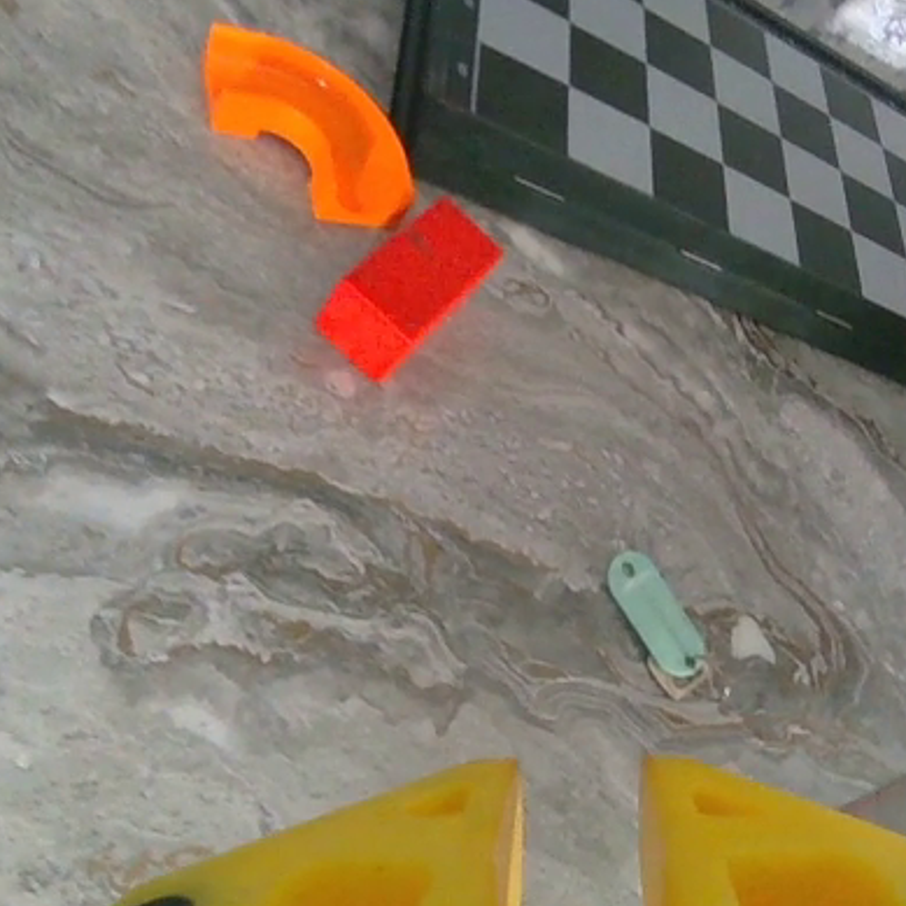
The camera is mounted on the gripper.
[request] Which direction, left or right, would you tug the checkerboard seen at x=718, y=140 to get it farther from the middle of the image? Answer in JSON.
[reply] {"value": "right"}
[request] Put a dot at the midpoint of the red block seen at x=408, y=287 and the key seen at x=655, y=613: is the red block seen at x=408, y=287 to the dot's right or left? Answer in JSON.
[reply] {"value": "left"}
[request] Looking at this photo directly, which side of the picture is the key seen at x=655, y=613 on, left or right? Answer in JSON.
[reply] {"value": "right"}
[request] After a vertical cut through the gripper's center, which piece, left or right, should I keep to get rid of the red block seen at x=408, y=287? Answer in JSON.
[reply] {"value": "right"}
